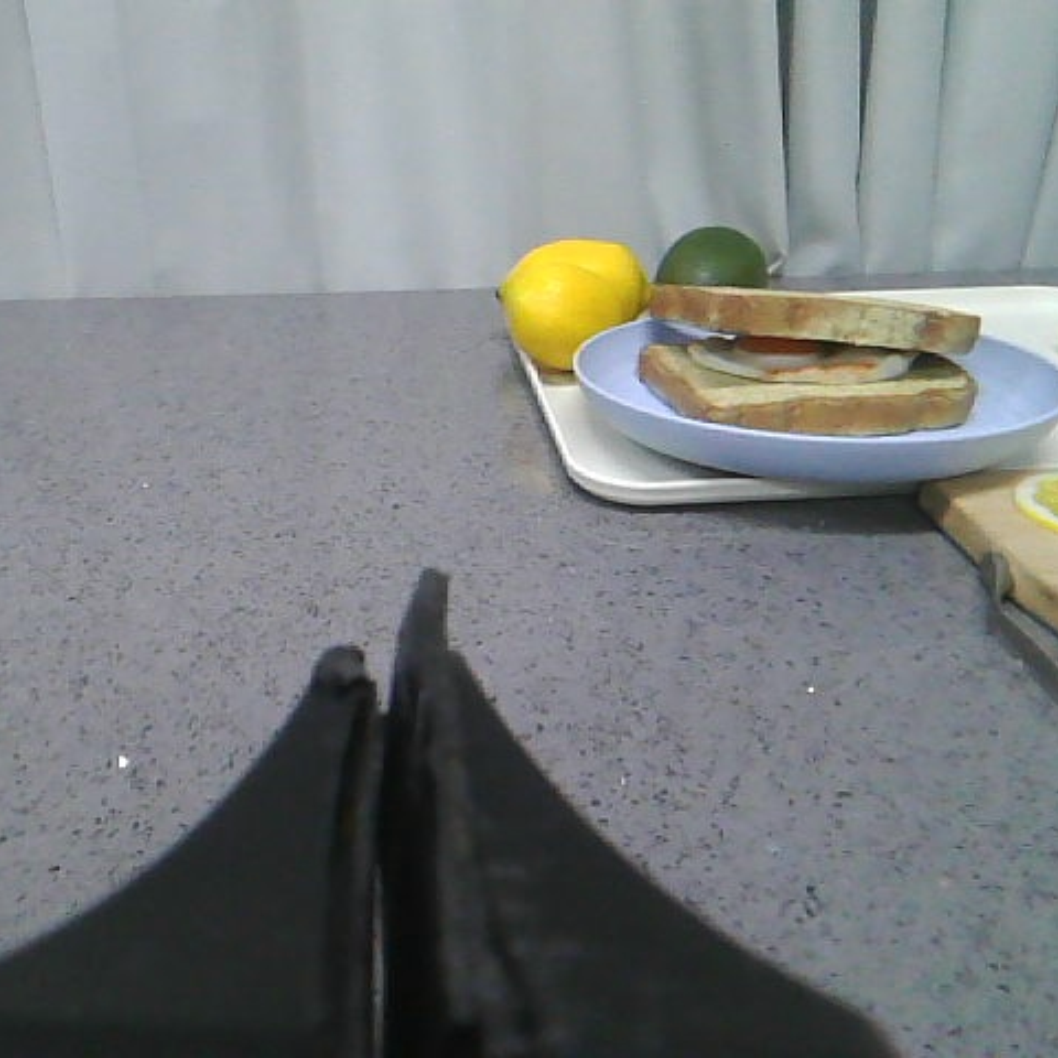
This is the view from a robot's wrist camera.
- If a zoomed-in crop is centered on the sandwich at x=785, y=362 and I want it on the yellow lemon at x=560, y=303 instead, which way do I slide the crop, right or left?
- Left.
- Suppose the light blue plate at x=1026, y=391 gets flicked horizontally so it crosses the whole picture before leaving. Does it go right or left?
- Left.
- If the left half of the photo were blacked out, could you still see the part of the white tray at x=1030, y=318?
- Yes.
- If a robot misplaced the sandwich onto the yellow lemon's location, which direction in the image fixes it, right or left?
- Right.
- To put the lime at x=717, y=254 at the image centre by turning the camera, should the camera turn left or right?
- Right.
